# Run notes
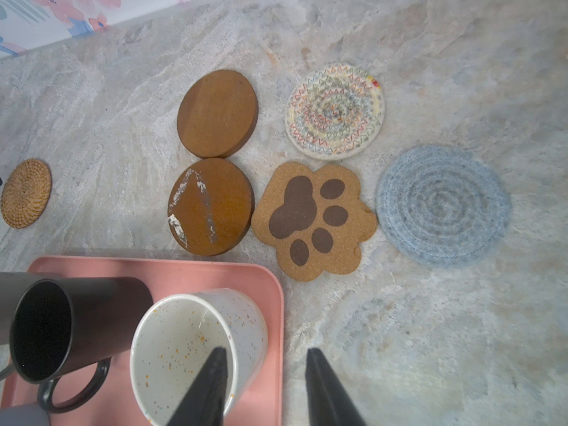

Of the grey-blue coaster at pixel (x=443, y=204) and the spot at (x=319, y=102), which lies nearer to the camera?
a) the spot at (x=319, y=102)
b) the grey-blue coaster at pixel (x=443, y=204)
b)
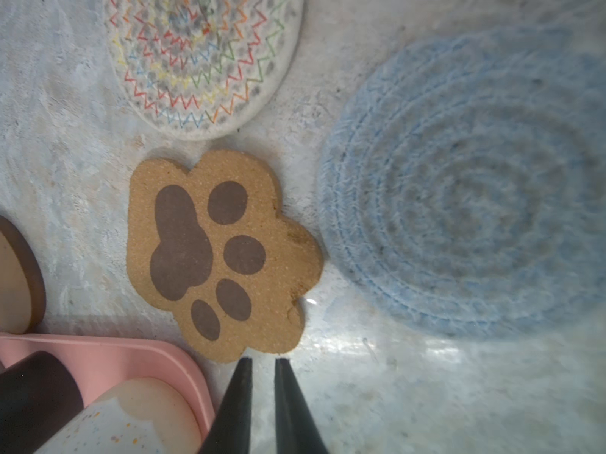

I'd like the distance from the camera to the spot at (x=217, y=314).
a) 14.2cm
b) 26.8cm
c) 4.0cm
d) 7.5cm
a)
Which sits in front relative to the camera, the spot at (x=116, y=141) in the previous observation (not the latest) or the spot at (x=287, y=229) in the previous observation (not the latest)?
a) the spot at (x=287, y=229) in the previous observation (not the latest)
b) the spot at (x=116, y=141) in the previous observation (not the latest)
a)
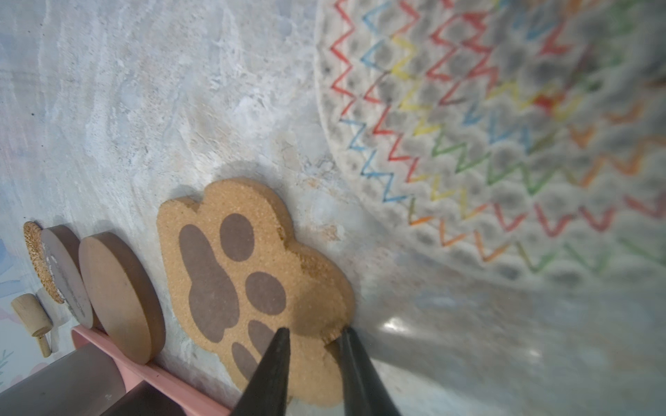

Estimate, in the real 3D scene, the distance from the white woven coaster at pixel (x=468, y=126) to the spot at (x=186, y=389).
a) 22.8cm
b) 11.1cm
a)
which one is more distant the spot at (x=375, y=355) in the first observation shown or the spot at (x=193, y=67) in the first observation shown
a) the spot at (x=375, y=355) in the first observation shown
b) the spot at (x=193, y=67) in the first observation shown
b)
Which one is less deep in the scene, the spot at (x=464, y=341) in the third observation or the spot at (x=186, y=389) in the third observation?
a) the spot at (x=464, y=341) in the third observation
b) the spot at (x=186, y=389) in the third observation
a)
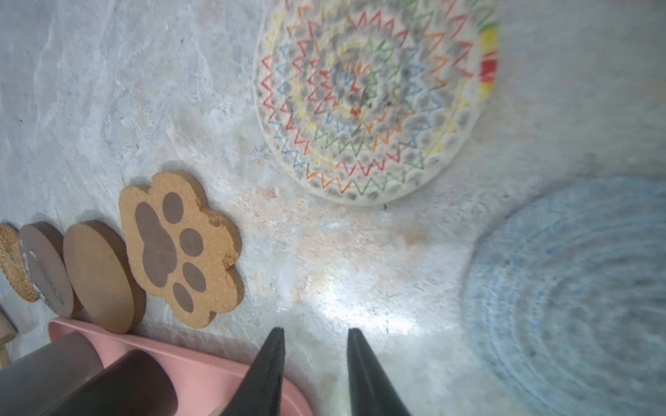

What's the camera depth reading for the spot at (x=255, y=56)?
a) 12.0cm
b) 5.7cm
a)
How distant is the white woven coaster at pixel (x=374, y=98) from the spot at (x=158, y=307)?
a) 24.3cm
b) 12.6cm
a)
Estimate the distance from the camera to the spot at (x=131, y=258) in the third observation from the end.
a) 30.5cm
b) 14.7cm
b)
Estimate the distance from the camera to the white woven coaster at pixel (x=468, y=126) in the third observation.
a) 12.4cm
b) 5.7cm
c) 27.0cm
b)
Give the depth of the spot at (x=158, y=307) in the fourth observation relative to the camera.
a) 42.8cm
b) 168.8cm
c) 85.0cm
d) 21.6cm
d)
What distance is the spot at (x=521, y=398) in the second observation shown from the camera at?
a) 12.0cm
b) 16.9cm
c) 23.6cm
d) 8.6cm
a)
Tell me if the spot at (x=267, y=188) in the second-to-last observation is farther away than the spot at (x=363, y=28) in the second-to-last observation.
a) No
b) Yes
b)
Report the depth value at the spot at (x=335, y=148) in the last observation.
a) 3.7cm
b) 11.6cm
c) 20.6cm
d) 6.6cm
b)
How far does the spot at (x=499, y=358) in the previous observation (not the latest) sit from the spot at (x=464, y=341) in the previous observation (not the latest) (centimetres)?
0.9cm.
